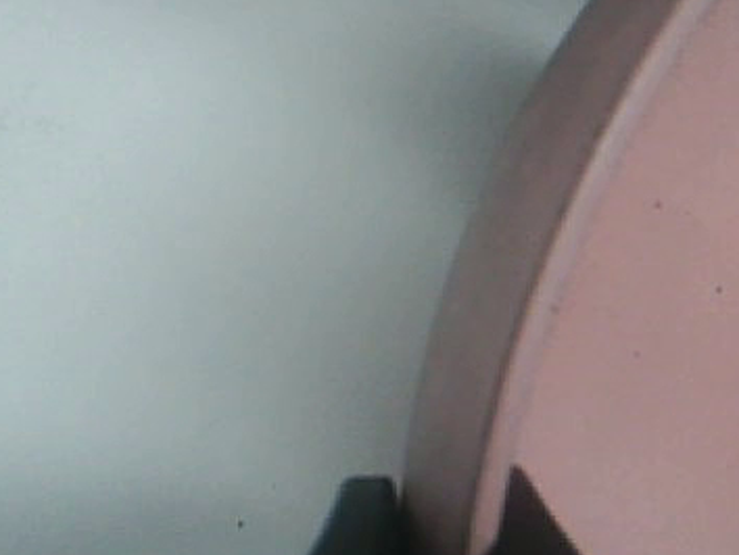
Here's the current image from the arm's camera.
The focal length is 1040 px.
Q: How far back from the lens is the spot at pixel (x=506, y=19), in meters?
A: 0.26 m
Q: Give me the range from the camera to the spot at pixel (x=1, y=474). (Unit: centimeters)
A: 20 cm
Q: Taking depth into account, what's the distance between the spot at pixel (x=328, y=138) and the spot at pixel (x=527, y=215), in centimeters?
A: 14 cm
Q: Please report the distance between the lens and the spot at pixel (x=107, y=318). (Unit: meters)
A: 0.21 m
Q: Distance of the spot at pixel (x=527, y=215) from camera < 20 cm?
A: yes
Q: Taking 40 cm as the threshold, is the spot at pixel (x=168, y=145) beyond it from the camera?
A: no
